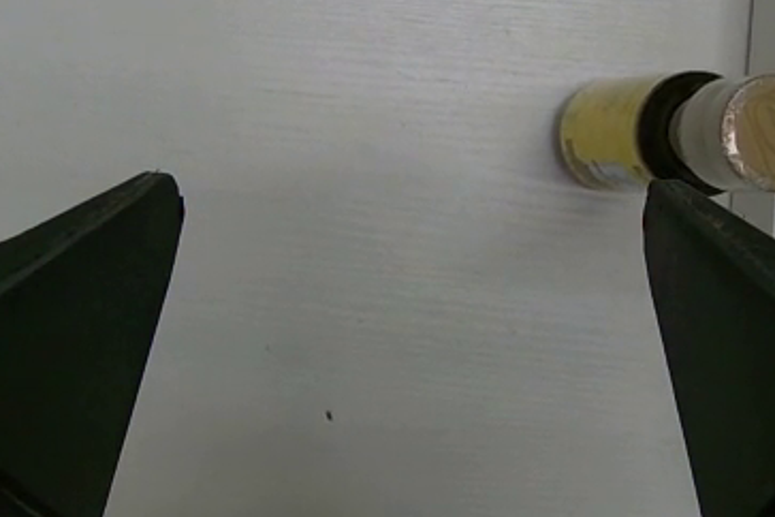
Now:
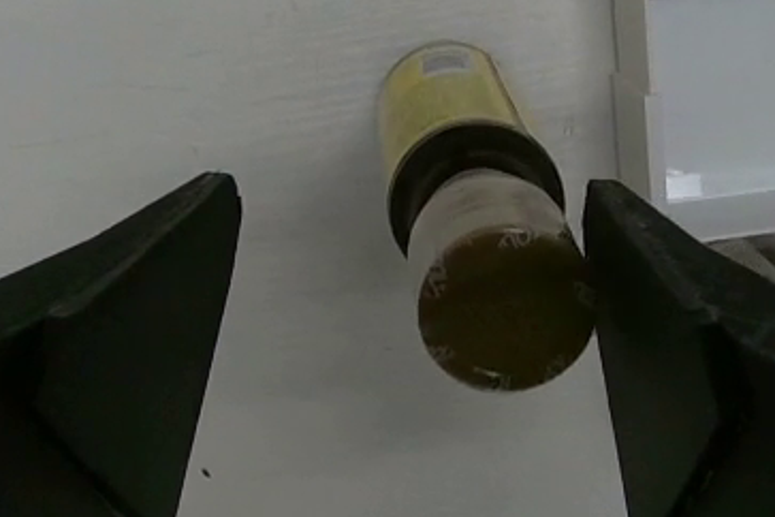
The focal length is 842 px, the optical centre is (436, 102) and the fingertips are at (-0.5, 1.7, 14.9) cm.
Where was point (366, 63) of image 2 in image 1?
[552, 85]
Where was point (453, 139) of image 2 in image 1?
[680, 81]
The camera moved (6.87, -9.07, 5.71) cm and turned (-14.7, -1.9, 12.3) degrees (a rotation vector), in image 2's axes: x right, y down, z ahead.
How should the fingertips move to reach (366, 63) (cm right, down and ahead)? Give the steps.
In image 1: (552, 85)
Lens distortion: small
Without the rotation = (552, 85) rotated by (14.7, 1.9, -12.3) degrees = (556, -165)
Parallax in y = -165 - 63 = -228 px
Pixels from centre = -165 - 102 = -267 px
Depth = (focal length * move down - pixels from centre * move ahead) / parallax = (842 * (-9.07) - (-267) * 5.71) / (-228) = (-7636.94 - (-1524.57)) / (-228) = -6112.37 / (-228) = 26.8 cm
Right of the camera = (x - centre x) * depth / focal length = (366 - 436) * 26.8 / 842 = -2.2 cm
Down from the camera = (y - centre y) * depth / focal length = (63 - 102) * 26.8 / 842 = -1.2 cm
From the fingertips = (right, down, depth) - fingertips = (-2.2, -1.2, 26.8) - (-0.5, 1.7, 14.9) = (-1.7, -2.9, 11.9) cm
Between the fingers? no
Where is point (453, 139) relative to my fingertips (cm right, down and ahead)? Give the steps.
In image 1: (680, 81)
Lens distortion: small
Without the rotation = (680, 81) rotated by (14.7, 1.9, -12.3) degrees = (689, -200)
Parallax in y = -200 - 139 = -339 px
Pixels from centre = -200 - 102 = -302 px
Depth = (focal length * move down - pixels from centre * move ahead) / parallax = (842 * (-9.07) - (-302) * 5.71) / (-339) = (-7636.94 - (-1724.42)) / (-339) = -5912.52 / (-339) = 17.4 cm
Right of the camera = (x - centre x) * depth / focal length = (453 - 436) * 17.4 / 842 = 0.4 cm
Down from the camera = (y - centre y) * depth / focal length = (139 - 102) * 17.4 / 842 = 0.8 cm
From the fingertips = (right, down, depth) - fingertips = (0.4, 0.8, 17.4) - (-0.5, 1.7, 14.9) = (0.9, -0.9, 2.5) cm
Between the fingers? no
